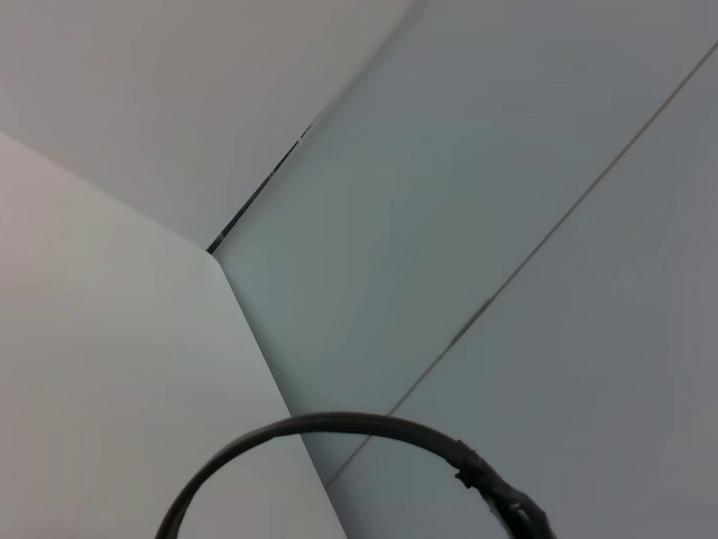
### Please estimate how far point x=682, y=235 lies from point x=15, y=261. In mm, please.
460 millimetres

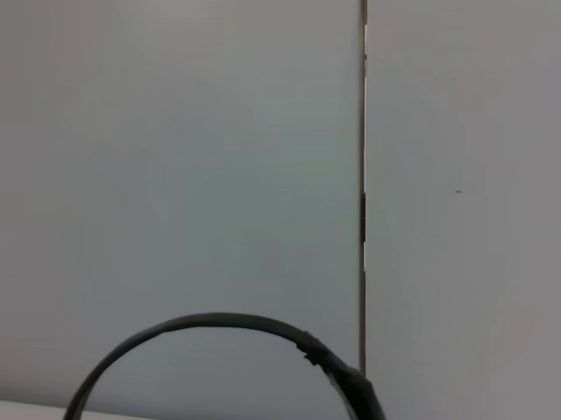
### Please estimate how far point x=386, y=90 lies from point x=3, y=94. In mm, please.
390 millimetres

